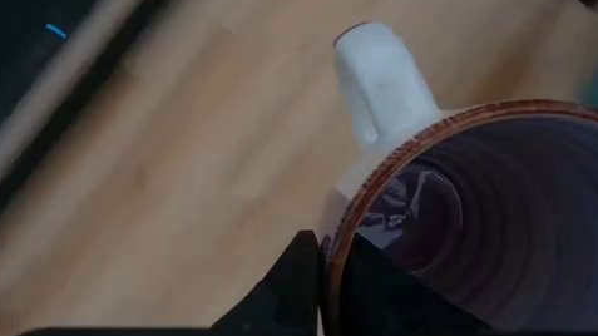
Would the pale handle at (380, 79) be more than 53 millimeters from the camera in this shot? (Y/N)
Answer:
Y
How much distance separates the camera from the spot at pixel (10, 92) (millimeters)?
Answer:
Looking through the camera, the spot at pixel (10, 92) is about 328 millimeters away.
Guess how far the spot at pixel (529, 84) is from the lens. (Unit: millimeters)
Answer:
Measured from the camera, the spot at pixel (529, 84) is 363 millimeters away.
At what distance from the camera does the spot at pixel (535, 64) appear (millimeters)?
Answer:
The spot at pixel (535, 64) appears at a camera distance of 363 millimeters.
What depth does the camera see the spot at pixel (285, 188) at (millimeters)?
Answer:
From where the picture was taken, the spot at pixel (285, 188) is about 346 millimeters away.
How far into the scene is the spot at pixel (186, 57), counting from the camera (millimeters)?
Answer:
The distance from the camera to the spot at pixel (186, 57) is 337 millimeters.
